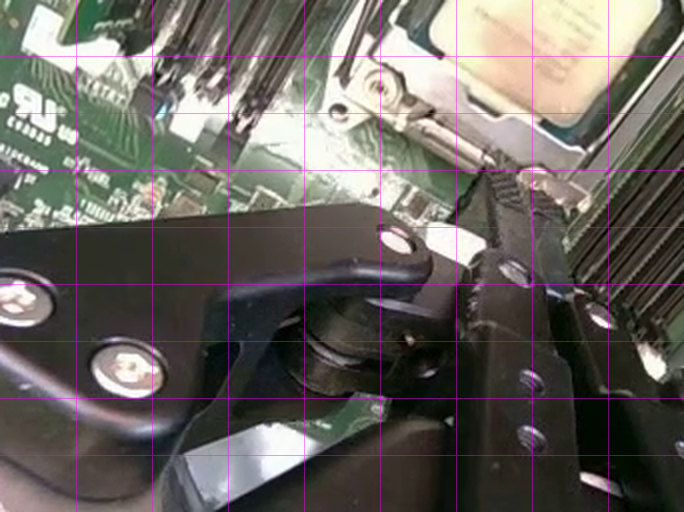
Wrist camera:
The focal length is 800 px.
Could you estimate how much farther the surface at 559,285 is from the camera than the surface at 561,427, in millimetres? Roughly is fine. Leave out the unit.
48
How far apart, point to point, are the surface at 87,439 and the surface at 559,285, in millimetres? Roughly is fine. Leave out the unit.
88
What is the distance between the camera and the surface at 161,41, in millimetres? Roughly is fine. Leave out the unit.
195
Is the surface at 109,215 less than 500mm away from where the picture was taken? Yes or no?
yes
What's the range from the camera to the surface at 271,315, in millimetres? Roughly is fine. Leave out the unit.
96
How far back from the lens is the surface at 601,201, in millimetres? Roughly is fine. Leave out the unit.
202
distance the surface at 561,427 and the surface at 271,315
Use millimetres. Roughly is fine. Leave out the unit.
36
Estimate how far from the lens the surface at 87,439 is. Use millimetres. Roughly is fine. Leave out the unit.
67
